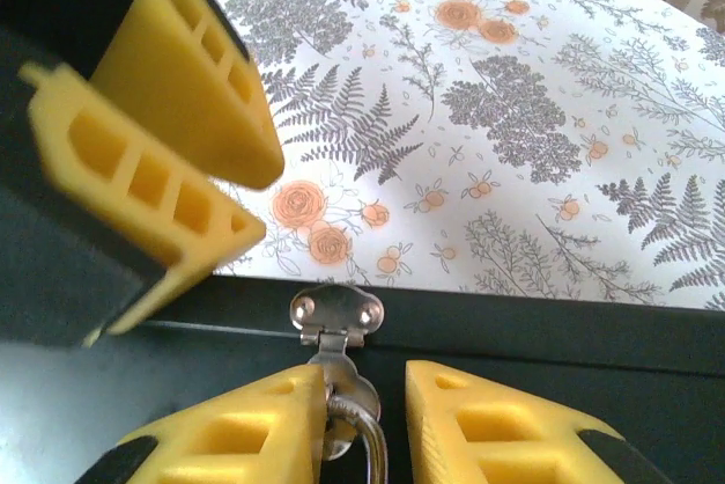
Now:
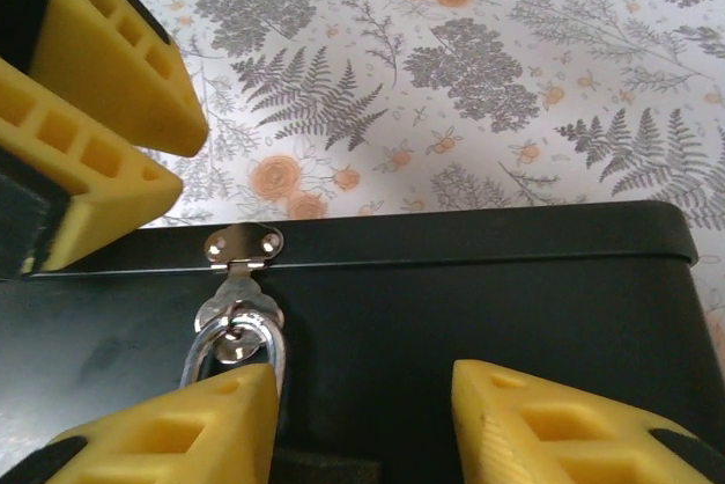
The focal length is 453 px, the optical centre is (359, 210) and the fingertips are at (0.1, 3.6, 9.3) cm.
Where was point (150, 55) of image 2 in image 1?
[232, 75]
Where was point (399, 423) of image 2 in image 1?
out of view
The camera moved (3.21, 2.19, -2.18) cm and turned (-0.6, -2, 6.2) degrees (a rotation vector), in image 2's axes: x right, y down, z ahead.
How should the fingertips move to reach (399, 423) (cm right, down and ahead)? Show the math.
Same point in image 1: out of view, so can't triangulate
Depth by eye ≈ 10.3 cm
Right of the camera = (x - centre x) * depth / focal length = (399 - 359) * 10.3 / 453 = 0.9 cm
Down from the camera = (y - centre y) * depth / focal length = (423 - 210) * 10.3 / 453 = 4.8 cm
From the fingertips = (right, down, depth) - fingertips = (0.9, 4.8, 10.3) - (0.1, 3.6, 9.3) = (0.8, 1.2, 1.0) cm
Is that point where the fingertips would close? maybe
